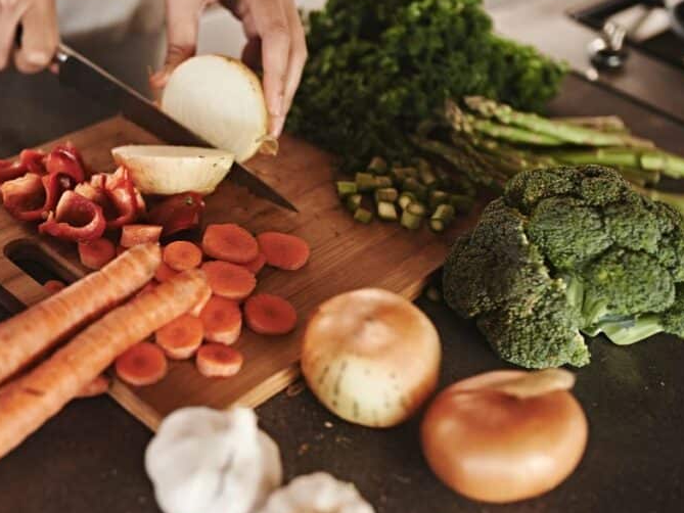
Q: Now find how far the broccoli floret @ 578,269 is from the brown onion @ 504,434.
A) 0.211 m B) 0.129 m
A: B
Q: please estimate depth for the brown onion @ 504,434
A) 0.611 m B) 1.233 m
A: A
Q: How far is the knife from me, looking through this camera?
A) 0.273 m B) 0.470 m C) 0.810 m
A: C
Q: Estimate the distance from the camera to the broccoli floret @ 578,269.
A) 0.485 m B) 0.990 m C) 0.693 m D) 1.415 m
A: C
